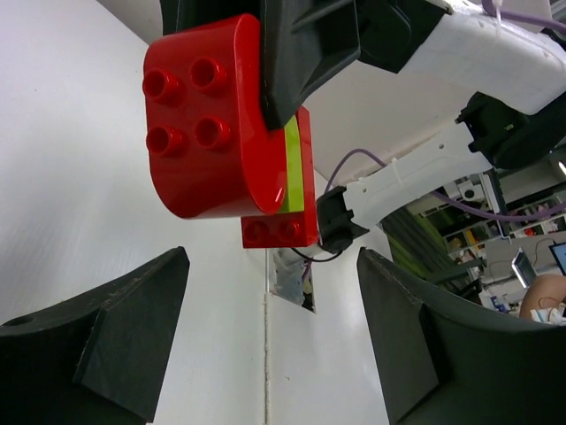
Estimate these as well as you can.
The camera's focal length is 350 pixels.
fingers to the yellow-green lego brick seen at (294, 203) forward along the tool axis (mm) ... 10
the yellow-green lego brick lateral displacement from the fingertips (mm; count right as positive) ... +10
